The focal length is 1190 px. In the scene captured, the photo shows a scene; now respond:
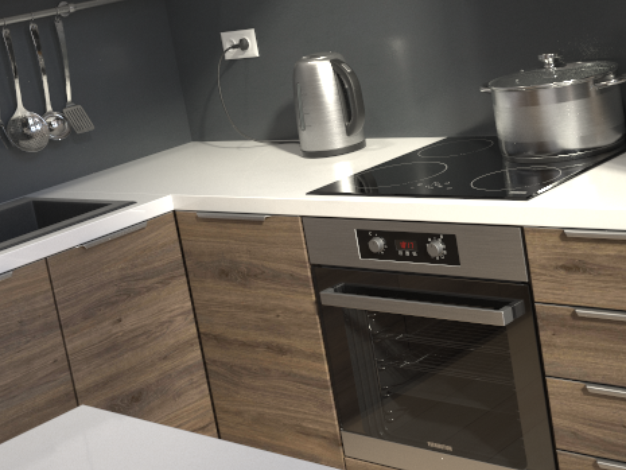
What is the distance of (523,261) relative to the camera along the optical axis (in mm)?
2351

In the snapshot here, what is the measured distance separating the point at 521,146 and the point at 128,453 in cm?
142

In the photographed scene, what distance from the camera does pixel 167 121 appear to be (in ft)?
12.4

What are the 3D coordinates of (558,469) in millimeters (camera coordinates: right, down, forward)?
(494, 471, 2471)

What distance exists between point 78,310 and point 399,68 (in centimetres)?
106

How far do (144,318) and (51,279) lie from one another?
298 mm

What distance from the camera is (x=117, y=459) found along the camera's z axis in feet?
4.76

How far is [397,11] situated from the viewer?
313 cm

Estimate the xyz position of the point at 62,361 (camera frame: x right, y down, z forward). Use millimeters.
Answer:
(-593, 299, 2825)

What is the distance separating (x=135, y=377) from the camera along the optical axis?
299cm

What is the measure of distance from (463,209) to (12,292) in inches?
41.4

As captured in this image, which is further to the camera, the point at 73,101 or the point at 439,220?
the point at 73,101

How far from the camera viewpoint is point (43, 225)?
3271mm

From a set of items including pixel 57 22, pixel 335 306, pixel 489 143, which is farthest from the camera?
pixel 57 22

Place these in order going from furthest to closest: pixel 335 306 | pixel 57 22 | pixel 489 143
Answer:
pixel 57 22, pixel 489 143, pixel 335 306

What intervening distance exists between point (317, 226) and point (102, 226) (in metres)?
0.55

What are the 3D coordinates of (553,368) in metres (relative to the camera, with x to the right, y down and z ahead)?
(0.47, 0.26, 2.37)

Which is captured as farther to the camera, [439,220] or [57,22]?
[57,22]

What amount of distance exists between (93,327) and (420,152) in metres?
0.91

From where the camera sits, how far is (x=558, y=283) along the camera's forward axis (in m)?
2.31

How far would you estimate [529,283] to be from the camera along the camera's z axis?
238 cm

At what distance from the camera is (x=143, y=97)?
12.2ft

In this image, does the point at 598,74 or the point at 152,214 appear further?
the point at 152,214
